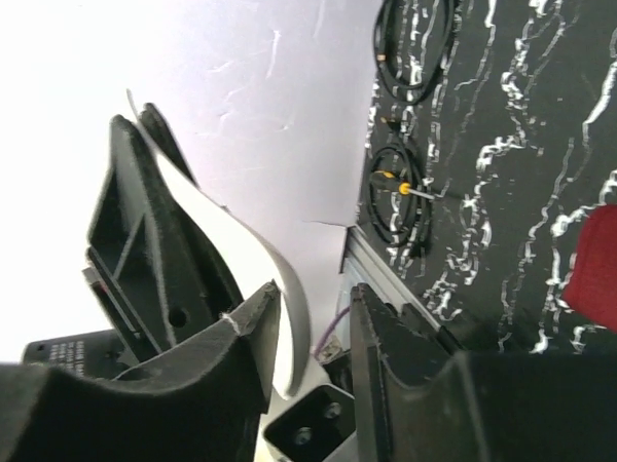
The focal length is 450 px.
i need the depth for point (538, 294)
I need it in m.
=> 0.377 m
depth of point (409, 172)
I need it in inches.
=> 21.2 in
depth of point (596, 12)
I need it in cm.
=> 30.4 cm
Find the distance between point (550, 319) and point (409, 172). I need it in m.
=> 0.241 m
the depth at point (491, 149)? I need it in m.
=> 0.416 m
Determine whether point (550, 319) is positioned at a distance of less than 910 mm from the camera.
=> Yes
